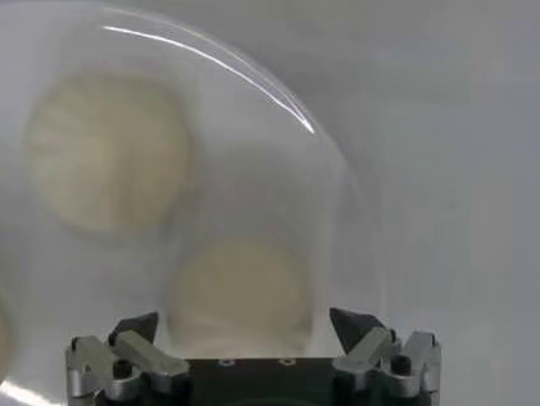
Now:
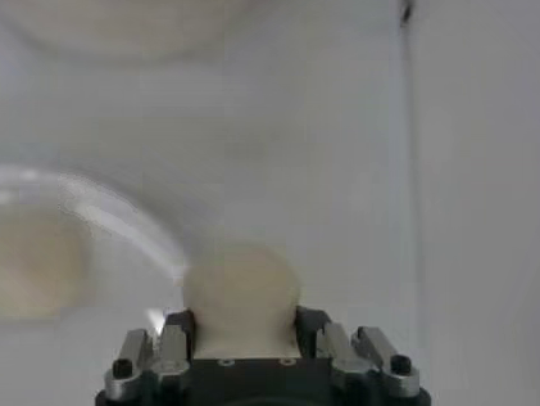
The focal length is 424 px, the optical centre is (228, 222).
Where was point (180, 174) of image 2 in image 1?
[315, 34]
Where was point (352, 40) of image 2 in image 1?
out of view
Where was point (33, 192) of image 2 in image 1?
[115, 46]
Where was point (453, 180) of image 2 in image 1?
out of view
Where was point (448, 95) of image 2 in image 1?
out of view
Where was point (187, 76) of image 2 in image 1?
out of view
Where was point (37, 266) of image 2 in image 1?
[122, 158]
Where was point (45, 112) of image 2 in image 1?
out of view
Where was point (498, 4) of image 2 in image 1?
out of view
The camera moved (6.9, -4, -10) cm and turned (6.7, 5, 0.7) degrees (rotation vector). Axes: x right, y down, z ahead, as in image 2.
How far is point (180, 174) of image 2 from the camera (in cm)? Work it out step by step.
Same point in image 1: (315, 34)
Lens distortion: small
Without the rotation = (315, 34) rotated by (-6.7, -5, -0.7) degrees = (272, 92)
Disparity in x = 272 - 180 = 92 px
Pixels from centre = 272 - 228 = 44 px
Depth = (focal length * move right - pixels from centre * move ahead) / disparity = (424 * 6.9 - 44 * (-10)) / 92 = (2925.6 - (-440)) / 92 = 3365.6 / 92 = 36.6 cm
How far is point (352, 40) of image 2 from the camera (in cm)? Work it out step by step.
Same point in image 1: out of view, so can't triangulate
Depth ≈ 42.7 cm
